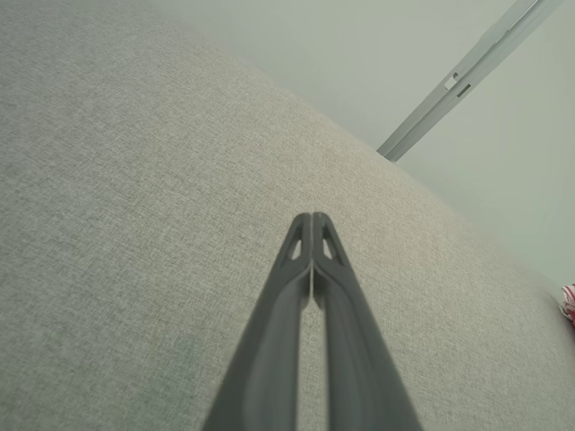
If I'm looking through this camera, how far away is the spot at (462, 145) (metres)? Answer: About 0.689 metres.
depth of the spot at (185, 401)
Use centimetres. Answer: The camera is 13.8 centimetres from the spot at (185, 401).
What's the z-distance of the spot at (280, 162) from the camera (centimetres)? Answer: Roughly 27.1 centimetres.
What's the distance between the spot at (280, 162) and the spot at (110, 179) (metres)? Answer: Around 0.139 metres, point to point.
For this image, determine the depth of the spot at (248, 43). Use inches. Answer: Depth: 25.7 inches.
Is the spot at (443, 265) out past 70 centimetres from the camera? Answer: no
